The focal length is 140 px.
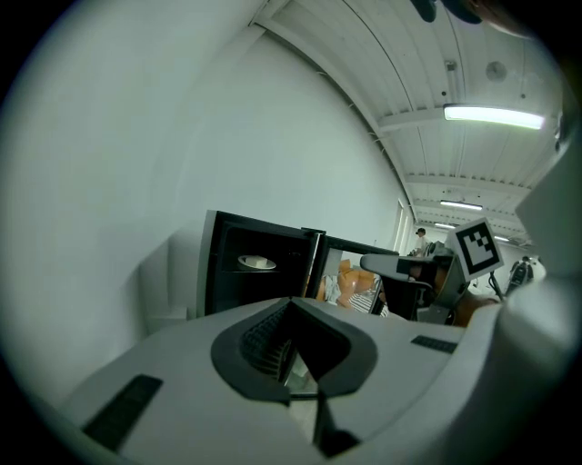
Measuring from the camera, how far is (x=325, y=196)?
4.029ft

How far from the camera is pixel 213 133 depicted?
24.02 inches

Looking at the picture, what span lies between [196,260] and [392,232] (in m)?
3.663

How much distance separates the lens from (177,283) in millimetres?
635

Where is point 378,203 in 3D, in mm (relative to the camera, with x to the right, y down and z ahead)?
(1459, -478, 2044)

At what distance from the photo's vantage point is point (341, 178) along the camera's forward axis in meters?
1.340

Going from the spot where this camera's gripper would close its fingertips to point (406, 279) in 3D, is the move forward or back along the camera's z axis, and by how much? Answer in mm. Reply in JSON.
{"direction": "forward", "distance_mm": 30}

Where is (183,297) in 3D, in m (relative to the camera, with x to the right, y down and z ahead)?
(-0.655, 0.396, 0.660)

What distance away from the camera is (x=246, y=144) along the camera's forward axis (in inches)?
29.27

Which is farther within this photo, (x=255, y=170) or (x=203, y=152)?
(x=255, y=170)

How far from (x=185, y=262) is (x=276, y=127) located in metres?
1.053

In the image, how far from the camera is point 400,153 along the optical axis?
2.033 meters

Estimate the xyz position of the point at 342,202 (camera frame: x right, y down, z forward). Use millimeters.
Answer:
(548, -327, 1404)

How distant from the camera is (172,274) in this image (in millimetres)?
613

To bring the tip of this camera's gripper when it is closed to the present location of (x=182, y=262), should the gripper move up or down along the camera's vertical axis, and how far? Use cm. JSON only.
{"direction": "down", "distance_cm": 11.8}

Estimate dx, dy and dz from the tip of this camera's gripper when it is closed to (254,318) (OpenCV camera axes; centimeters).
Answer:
(-3.1, 0.0, -3.5)

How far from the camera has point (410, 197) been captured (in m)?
3.209

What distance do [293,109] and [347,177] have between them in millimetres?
892

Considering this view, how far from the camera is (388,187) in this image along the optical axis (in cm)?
229.3

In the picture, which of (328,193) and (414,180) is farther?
(414,180)

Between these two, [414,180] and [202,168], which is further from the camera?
[414,180]

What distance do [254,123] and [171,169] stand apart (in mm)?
571

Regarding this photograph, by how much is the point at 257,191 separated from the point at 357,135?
156.3 centimetres

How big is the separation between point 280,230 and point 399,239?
466.6cm

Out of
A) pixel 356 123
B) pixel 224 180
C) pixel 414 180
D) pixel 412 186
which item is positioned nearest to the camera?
pixel 224 180

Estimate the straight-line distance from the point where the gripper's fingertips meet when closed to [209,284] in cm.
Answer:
30.9

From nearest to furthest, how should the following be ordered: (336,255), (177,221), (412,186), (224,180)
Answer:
(336,255) < (177,221) < (224,180) < (412,186)
